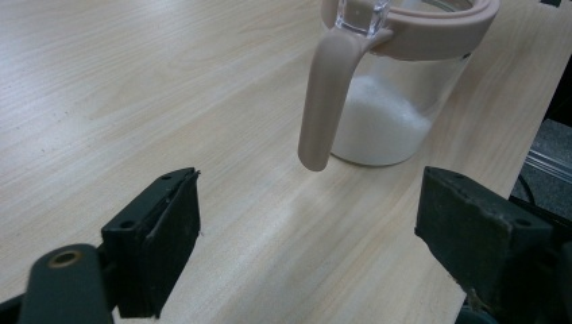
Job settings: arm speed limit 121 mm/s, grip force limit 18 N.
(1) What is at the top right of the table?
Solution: It is a clear container with a beige rim and handle.
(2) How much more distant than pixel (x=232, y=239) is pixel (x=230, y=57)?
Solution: 11 centimeters.
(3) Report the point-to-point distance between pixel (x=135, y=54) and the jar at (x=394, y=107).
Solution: 22 centimeters.
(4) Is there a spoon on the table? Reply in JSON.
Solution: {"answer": false}
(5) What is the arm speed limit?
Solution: 121 mm/s
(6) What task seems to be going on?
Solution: The gripper seems to be reaching toward the container, perhaps to grasp its handle.
